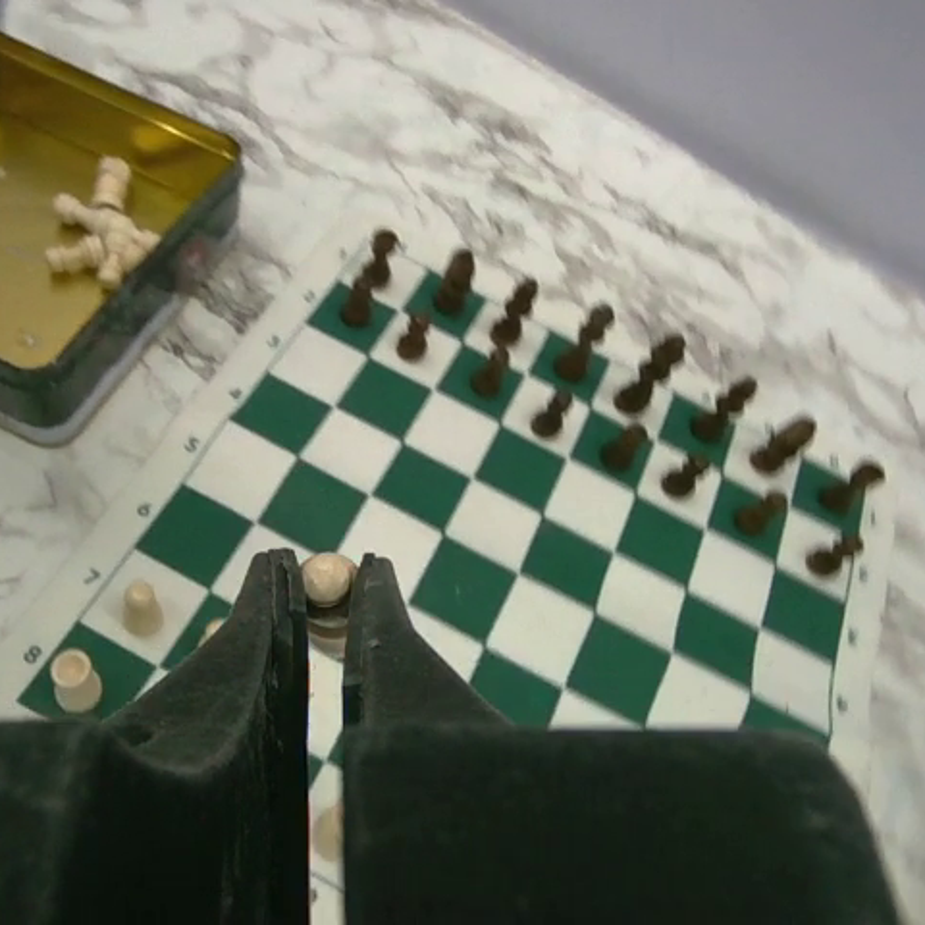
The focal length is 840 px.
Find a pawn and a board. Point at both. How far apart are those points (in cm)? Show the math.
Pawn: at (550, 419), depth ≈ 40.9 cm
Board: at (617, 615), depth ≈ 37.0 cm
Offset across the image ≈ 9.2 cm
Depth offset = 40.9 − 37.0 = 3.9 cm
Distance = √(offset across the image² + depth offset²) = √(9.2² + 3.9²) = 10.0 cm
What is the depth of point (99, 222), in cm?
41.5
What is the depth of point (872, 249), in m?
0.541
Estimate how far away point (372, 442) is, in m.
0.395
